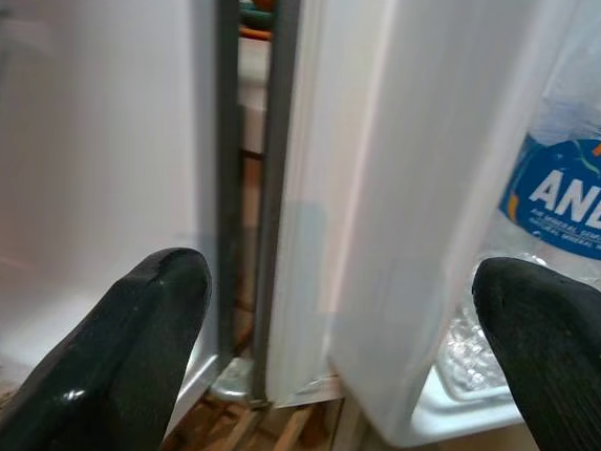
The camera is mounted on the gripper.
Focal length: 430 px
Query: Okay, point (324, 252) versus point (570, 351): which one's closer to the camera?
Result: Point (570, 351) is nearer.
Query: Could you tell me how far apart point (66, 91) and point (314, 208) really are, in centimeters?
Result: The distance is about 15.0 cm.
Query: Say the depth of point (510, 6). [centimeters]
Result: The depth is 12.1 cm.
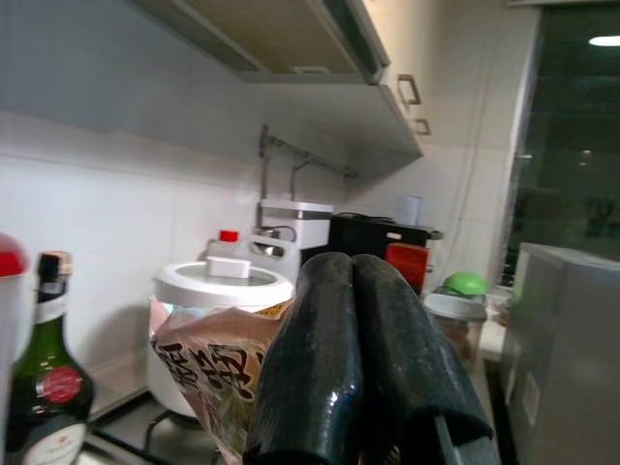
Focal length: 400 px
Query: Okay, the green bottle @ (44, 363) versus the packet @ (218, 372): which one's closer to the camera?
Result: The packet is nearer.
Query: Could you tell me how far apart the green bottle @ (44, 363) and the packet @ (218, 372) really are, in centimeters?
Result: The distance is about 35.5 cm.
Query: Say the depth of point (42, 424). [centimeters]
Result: The depth is 36.2 cm.
